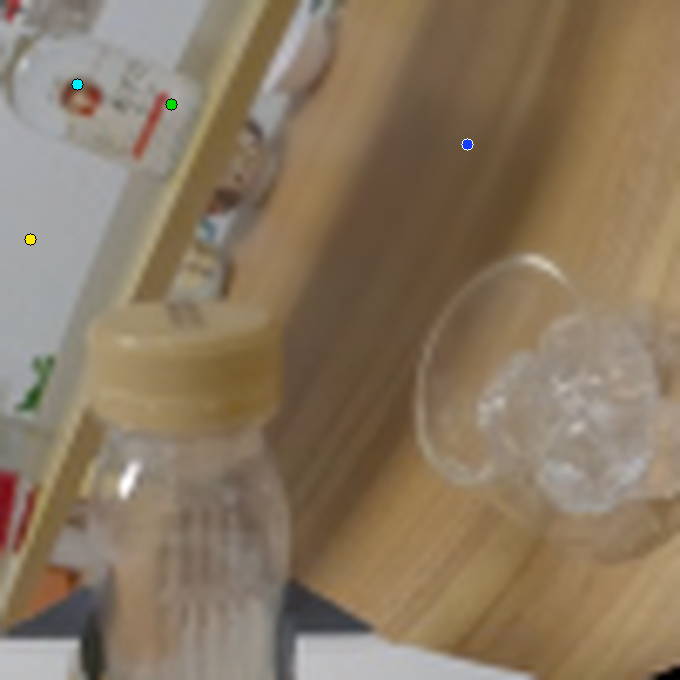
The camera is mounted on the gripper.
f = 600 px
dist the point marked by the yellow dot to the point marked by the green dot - 75.4in
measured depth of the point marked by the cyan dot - 6.4in
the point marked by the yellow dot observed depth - 70.5in
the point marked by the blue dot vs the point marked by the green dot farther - The point marked by the blue dot
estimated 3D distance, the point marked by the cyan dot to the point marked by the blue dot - 9.2in
